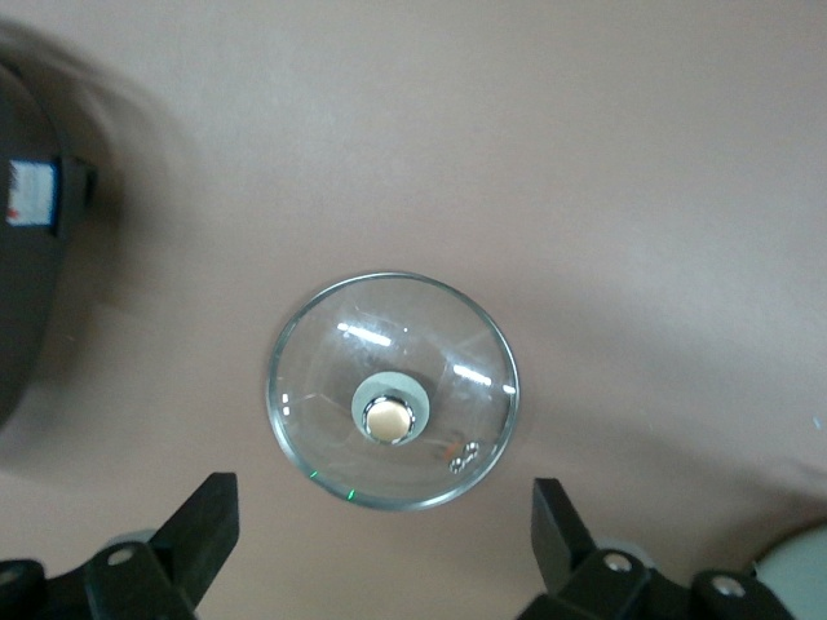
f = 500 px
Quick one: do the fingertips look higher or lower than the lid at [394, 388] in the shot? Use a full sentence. The fingertips are lower in the shot.
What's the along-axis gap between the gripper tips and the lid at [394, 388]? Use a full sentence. Ignoring sideways offset, the lid at [394, 388] is ahead of the fingertips along the tool axis by 27.6 cm.
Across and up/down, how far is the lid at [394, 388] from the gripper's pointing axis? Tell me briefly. Shift 1.0 cm to the left and 2.6 cm down.
